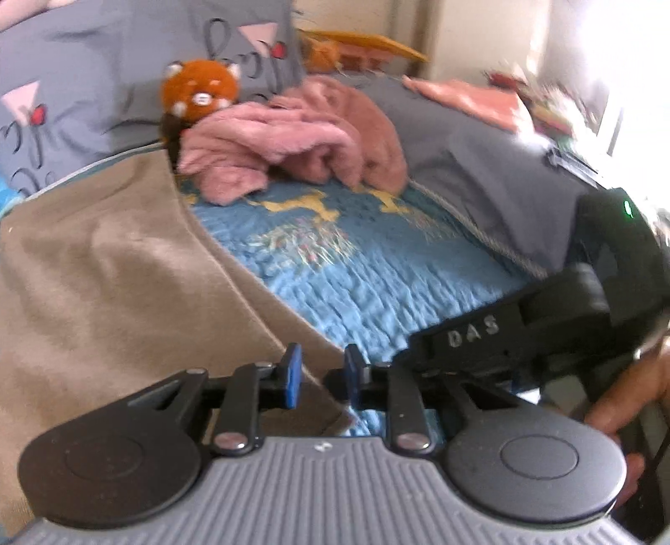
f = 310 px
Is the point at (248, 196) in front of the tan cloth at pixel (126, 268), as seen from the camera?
no
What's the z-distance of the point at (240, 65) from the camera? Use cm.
62 cm
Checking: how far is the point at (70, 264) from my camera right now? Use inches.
11 in
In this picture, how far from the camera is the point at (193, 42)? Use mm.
526 mm
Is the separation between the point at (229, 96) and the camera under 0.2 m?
no
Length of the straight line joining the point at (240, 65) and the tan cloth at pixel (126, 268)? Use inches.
24 in
